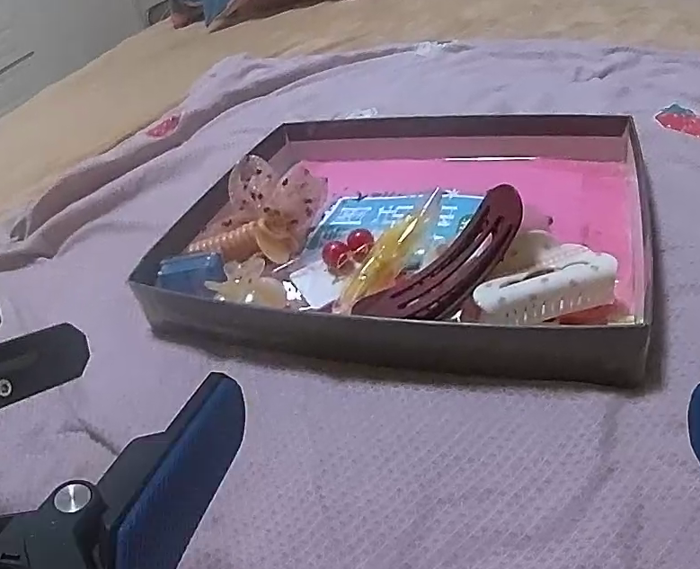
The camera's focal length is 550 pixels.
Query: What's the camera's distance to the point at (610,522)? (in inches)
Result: 7.1 inches or so.
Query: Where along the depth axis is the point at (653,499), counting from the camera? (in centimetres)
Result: Estimated at 18.1 centimetres.
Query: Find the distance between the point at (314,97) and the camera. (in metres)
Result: It's about 0.599 metres away.
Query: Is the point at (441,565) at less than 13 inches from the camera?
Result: Yes.
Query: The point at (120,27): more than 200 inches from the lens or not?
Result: No.
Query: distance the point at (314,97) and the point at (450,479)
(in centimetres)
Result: The distance is about 48.5 centimetres.
